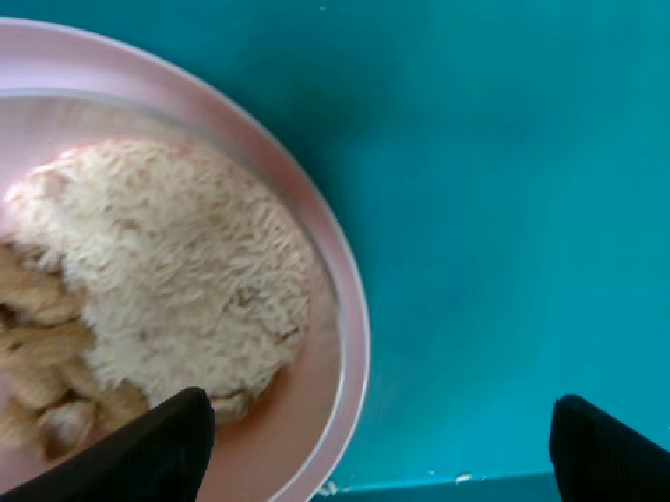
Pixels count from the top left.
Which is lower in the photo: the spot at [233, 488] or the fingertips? the spot at [233, 488]
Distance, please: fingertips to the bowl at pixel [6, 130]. approx 12.7cm
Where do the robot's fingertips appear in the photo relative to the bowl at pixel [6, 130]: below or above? below
